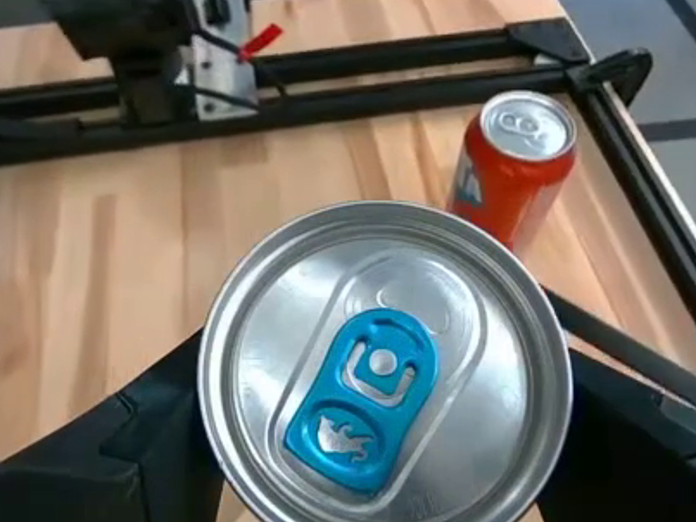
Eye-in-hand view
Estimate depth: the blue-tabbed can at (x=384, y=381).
3.1 inches.
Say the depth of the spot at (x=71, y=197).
17.7 inches.
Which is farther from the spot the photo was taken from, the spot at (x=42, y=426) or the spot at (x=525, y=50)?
The spot at (x=525, y=50).
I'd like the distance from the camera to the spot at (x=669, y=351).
15.3 inches.
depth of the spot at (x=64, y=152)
18.5 inches.
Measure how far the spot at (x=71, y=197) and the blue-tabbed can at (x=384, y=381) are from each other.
17.4 inches.
